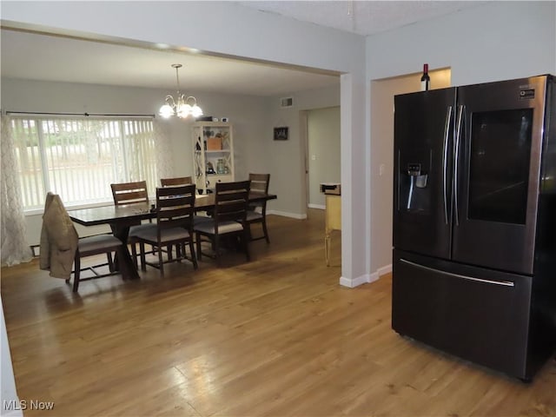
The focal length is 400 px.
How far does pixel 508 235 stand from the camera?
84.4 inches

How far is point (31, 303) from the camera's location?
144 inches

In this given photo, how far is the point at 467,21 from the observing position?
9.50 feet

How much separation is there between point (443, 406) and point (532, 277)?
827 millimetres

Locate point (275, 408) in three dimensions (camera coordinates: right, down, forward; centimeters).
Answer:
(-1, 105, 209)

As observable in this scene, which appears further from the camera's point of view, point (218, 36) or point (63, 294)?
point (63, 294)

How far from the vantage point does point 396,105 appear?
103 inches

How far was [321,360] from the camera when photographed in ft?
8.37

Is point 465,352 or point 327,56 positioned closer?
point 465,352

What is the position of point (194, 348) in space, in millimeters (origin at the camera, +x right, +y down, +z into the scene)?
(-578, 967, 2746)

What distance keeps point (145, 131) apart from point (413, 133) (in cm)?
469

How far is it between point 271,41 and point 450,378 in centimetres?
251

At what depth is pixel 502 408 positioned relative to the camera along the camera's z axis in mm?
2049

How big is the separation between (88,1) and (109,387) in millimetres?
2133

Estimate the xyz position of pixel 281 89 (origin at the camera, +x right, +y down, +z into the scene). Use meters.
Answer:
(0.07, -2.01, 6.75)

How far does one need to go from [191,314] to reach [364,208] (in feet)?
6.06

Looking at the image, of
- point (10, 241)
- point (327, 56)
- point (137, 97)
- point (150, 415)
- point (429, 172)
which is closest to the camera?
point (150, 415)

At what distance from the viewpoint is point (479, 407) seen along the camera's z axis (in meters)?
2.06

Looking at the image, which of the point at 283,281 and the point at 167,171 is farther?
the point at 167,171

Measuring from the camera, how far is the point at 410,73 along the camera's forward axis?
333cm

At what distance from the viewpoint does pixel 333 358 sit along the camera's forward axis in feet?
8.43

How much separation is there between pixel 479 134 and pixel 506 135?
14 cm

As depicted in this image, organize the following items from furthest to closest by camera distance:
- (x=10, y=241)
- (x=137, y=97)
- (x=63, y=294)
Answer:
(x=137, y=97) > (x=10, y=241) > (x=63, y=294)
